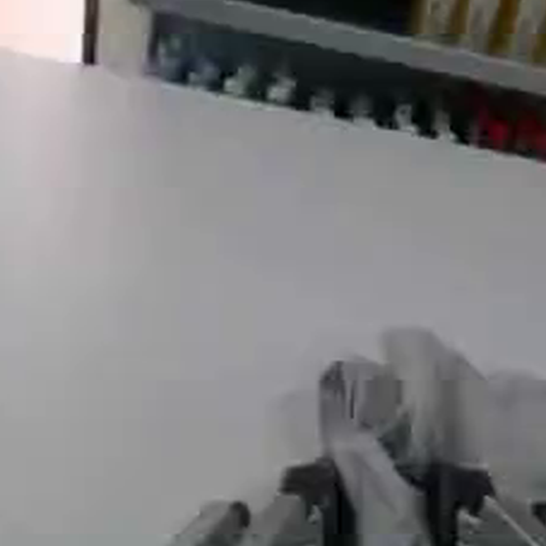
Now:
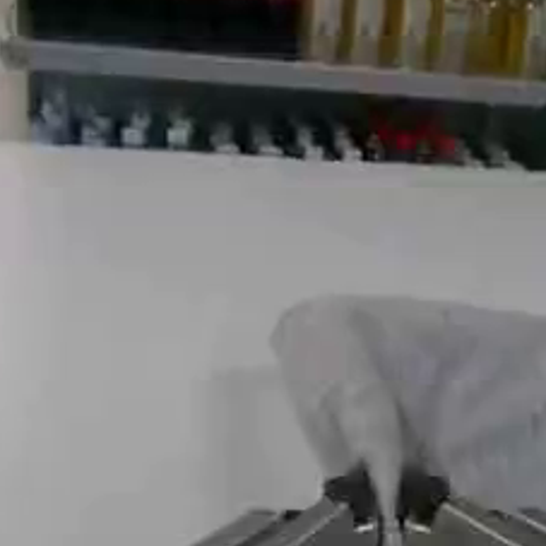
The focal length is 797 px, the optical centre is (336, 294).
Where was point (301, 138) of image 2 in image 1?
[399, 113]
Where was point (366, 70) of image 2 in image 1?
[475, 56]
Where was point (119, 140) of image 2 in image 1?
[220, 88]
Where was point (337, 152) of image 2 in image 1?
[432, 133]
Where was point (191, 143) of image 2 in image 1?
[289, 101]
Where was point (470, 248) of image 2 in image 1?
[469, 234]
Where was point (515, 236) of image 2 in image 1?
[523, 231]
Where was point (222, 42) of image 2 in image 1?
[334, 7]
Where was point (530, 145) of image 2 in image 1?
out of view
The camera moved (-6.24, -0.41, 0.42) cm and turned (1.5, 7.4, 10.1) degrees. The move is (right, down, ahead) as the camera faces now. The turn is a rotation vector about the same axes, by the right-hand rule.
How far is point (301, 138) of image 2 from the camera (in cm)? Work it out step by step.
Same point in image 1: (399, 113)
Lens distortion: small
Corrected for the turn = (399, 113) rotated by (-1.5, -7.4, -10.1) degrees = (266, 135)
Shift in x = 266 - 301 = -35 px
Pixels from centre = 266 - 336 = -70 px
Depth = (focal length * move right - pixels from centre * move ahead) / shift = (797 * (-6.24) - (-70) * 0.42) / (-35) = (-4973.28 - (-29.4)) / (-35) = -4943.88 / (-35) = 141.3 cm
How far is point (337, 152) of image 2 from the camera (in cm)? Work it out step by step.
Same point in image 1: (432, 133)
Lens distortion: small
Corrected for the turn = (432, 133) rotated by (-1.5, -7.4, -10.1) degrees = (301, 150)
Shift in x = 301 - 337 = -36 px
Pixels from centre = 301 - 336 = -35 px
Depth = (focal length * move right - pixels from centre * move ahead) / shift = (797 * (-6.24) - (-35) * 0.42) / (-36) = (-4973.28 - (-14.7)) / (-36) = -4958.58 / (-36) = 137.7 cm
